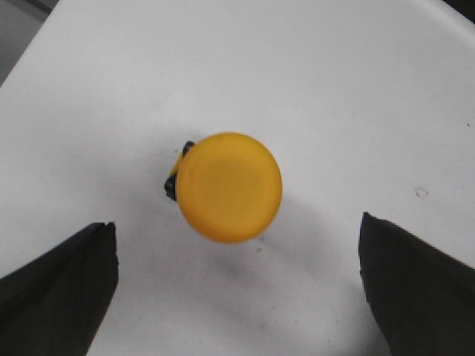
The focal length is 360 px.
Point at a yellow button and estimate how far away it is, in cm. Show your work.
Position in the image: (231, 187)
Edge pixels: (202, 234), (252, 138)
Size in pixels = √((252 - 202)² + (234 - 138)²) = 108 px
Physical size ≈ 3.9 cm
Depth = focal length × physical size / size in pixels = 360 × 3.9 / 108 = 13.0 cm
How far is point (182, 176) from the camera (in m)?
0.13
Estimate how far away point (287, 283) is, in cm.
20.7
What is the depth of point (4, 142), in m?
0.18
